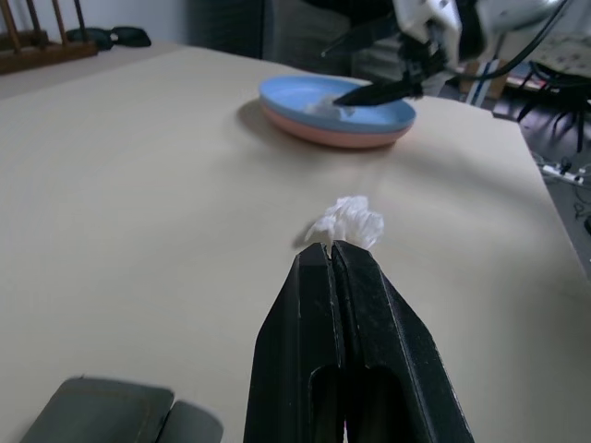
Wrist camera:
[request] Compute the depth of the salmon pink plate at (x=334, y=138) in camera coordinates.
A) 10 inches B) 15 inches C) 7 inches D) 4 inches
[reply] B) 15 inches
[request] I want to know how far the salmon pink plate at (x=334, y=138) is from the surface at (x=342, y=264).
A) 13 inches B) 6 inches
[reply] A) 13 inches
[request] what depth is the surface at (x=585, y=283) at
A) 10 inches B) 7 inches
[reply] A) 10 inches
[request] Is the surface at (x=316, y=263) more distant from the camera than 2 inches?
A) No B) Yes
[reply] B) Yes
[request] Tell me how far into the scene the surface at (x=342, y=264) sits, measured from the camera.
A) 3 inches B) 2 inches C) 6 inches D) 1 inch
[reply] A) 3 inches
